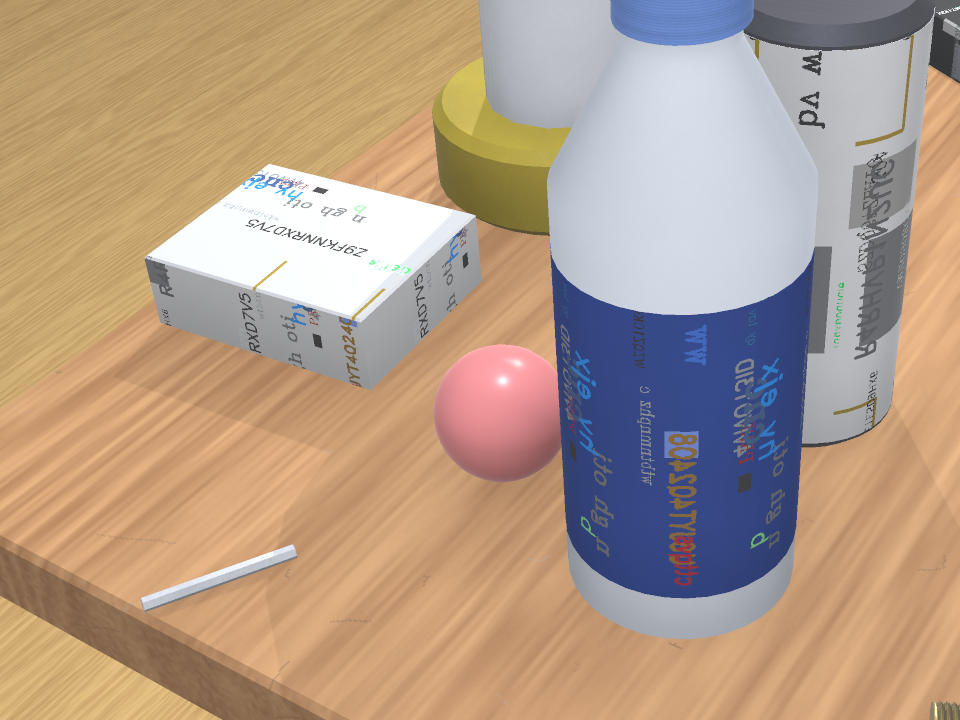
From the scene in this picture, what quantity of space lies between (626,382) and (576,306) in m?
0.021

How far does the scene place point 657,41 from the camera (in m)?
0.308

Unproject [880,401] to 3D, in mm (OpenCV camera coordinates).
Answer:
(117, 12, 440)

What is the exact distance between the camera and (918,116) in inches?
15.33

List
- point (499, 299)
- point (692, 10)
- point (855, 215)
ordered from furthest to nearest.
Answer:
point (499, 299) > point (855, 215) > point (692, 10)

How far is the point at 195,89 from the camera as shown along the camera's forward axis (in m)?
2.407

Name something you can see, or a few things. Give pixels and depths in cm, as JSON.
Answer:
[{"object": "bottle", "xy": [682, 324], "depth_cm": 33.0}, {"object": "ball", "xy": [499, 413], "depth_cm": 41.8}]

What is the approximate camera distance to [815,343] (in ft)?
1.372

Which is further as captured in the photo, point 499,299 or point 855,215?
point 499,299

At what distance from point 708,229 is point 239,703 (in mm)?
185

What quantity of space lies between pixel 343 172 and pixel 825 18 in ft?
0.886

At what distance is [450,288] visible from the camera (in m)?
0.511

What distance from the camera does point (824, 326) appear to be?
41.4 cm

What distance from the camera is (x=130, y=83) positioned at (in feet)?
8.017

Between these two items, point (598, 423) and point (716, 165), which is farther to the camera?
point (598, 423)

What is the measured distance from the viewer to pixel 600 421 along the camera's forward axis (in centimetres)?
35.7

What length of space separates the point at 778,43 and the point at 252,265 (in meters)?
0.200

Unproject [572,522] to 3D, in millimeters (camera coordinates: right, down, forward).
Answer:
(24, 42, 393)
